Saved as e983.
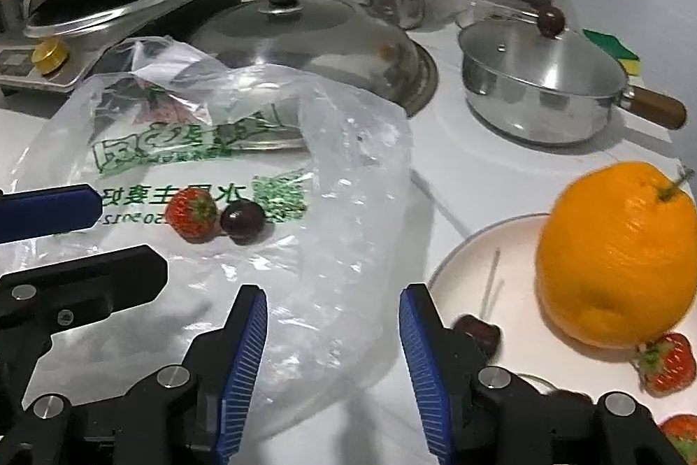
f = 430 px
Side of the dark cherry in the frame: left.
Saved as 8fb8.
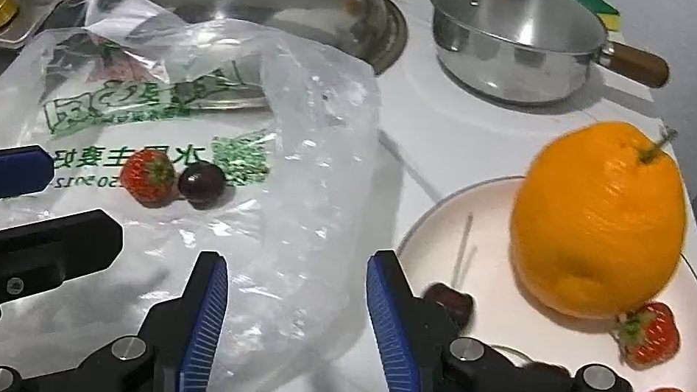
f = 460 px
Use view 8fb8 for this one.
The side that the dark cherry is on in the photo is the left.
